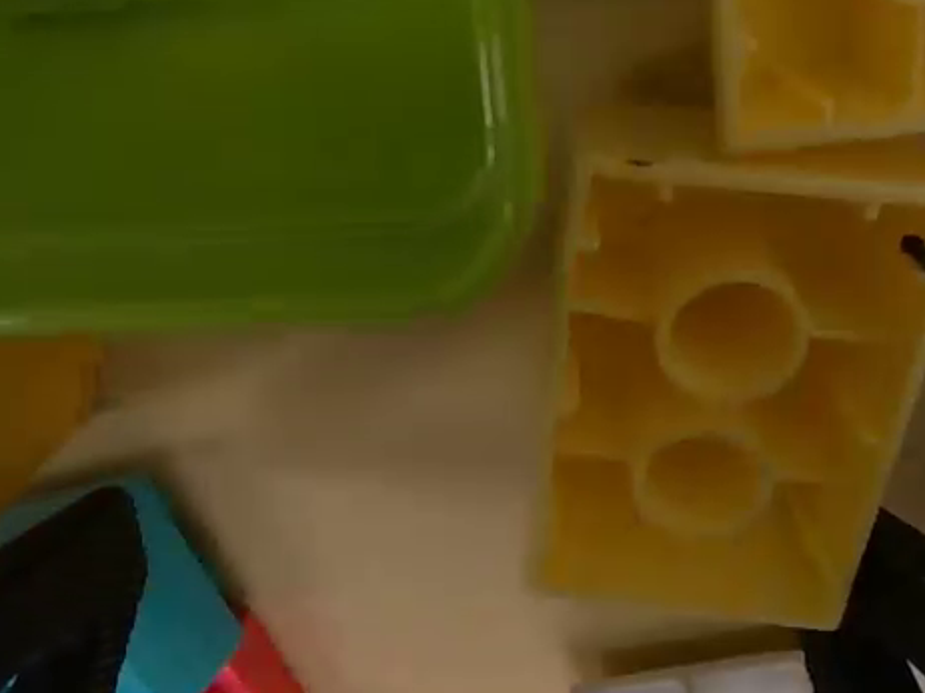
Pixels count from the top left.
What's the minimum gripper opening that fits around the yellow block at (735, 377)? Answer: 3.0 centimetres
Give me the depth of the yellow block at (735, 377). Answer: 6.9 centimetres
